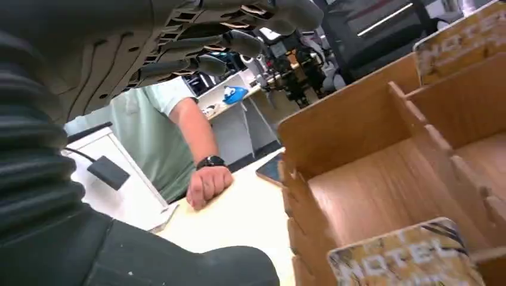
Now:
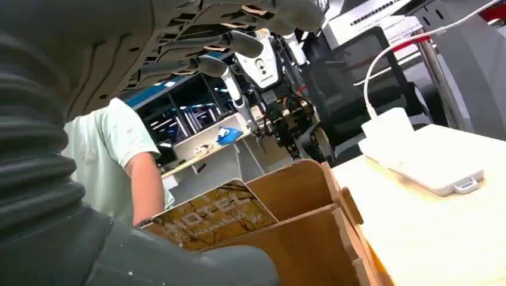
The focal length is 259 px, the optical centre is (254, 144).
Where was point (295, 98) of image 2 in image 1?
[304, 49]
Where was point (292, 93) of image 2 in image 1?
[301, 45]
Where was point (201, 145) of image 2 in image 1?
[208, 106]
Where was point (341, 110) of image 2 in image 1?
[360, 54]
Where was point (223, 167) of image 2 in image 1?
[229, 128]
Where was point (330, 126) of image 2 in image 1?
[347, 72]
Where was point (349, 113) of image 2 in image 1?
[367, 57]
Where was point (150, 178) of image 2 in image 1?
[198, 122]
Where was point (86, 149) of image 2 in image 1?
[126, 101]
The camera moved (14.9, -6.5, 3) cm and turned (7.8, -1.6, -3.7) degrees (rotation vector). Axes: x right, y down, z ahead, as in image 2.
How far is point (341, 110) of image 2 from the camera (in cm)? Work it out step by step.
Same point in image 1: (360, 54)
Lens distortion: small
With the camera's turn undone = (360, 54) rotated by (-7.8, 1.6, 3.7) degrees = (369, 98)
Disparity in x = 369 - 341 = 28 px
Pixels from centre = 369 - 254 = 115 px
Depth = (focal length · move right - pixels from centre · move ahead) / disparity = (259 · 14.9 - 115 · 3) / 28 = (3859.1 - 345) / 28 = 3514.1 / 28 = 125.5 cm
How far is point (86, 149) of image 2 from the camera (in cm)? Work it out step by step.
Same point in image 1: (126, 101)
Lens distortion: small
With the camera's turn undone = (126, 101) rotated by (-7.8, 1.6, 3.7) degrees = (139, 129)
Disparity in x = 139 - 86 = 53 px
Pixels from centre = 139 - 254 = -115 px
Depth = (focal length · move right - pixels from centre · move ahead) / disparity = (259 · 14.9 - (-115) · 3) / 53 = (3859.1 - (-345)) / 53 = 4204.1 / 53 = 79.3 cm
